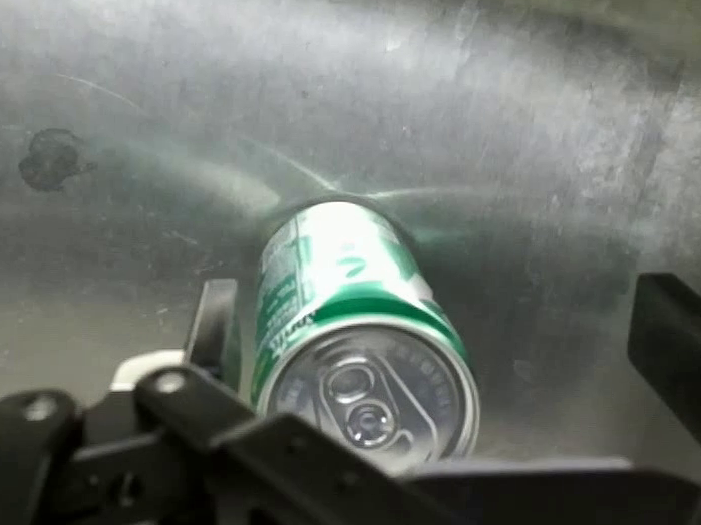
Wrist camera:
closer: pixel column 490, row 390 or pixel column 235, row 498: Pixel column 235, row 498
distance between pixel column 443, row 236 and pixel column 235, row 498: 19.1 cm
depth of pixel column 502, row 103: 26.3 cm
